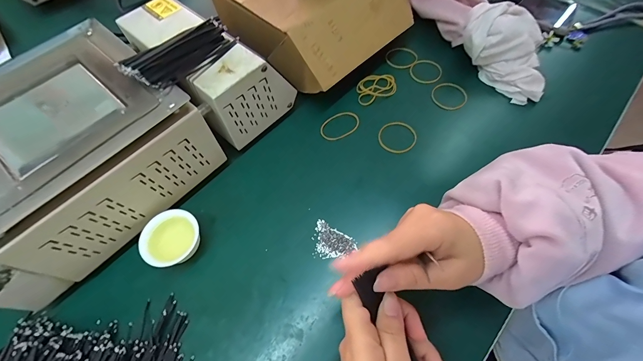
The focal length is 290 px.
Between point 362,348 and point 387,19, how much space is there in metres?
0.370

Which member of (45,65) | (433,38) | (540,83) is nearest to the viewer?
(45,65)

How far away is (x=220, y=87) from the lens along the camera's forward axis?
27.5cm

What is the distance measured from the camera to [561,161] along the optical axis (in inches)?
9.51

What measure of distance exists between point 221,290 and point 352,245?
13.4 centimetres

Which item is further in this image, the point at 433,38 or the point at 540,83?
the point at 433,38

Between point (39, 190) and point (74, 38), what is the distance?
18.1 centimetres

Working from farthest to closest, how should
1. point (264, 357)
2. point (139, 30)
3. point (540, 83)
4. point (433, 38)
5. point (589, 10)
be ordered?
point (589, 10), point (433, 38), point (540, 83), point (139, 30), point (264, 357)

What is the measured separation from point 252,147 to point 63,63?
0.196m

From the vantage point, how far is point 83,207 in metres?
0.236

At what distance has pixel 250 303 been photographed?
274 millimetres

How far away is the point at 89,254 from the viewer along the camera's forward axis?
0.872ft

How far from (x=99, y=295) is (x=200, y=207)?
122 millimetres

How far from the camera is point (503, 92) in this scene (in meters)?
0.385

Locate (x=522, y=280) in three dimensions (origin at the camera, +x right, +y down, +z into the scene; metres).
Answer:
(0.137, 0.068, 0.200)

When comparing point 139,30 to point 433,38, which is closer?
point 139,30

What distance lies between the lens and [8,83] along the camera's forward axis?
0.904 ft

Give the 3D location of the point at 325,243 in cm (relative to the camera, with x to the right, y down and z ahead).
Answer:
(0.4, 6.4, 29.7)

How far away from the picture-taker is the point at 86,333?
0.256 meters

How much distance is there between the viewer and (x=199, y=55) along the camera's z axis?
30.0 centimetres

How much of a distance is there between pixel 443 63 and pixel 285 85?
0.224m

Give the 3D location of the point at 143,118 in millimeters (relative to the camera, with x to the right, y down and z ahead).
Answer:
(-152, -53, 249)

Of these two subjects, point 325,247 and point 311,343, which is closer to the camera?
point 311,343
